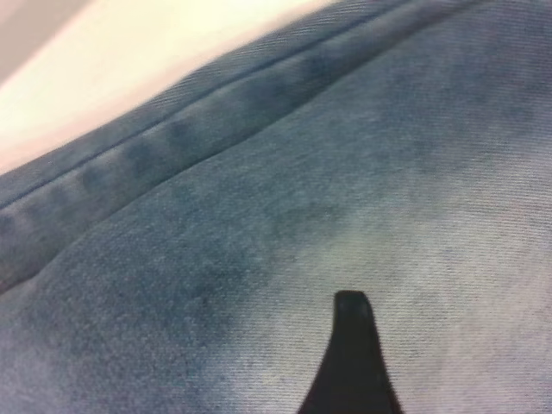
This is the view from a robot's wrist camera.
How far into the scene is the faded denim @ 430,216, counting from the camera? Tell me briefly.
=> Approximately 0.181m.
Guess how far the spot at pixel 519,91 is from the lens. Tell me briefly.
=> Estimated at 0.174m.
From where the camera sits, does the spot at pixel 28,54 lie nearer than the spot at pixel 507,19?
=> no
